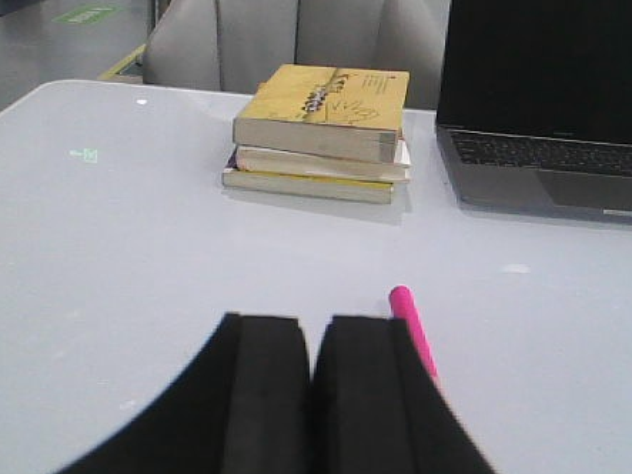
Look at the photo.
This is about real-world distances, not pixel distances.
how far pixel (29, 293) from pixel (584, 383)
0.346 m

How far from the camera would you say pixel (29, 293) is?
0.452 m

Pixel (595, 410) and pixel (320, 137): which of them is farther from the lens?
pixel (320, 137)

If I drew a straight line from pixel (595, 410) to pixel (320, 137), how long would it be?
0.317 m

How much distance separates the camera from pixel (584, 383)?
0.416 m

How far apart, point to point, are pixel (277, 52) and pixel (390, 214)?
0.617 m

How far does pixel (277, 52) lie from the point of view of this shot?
1.136 m

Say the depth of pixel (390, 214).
0.603 m

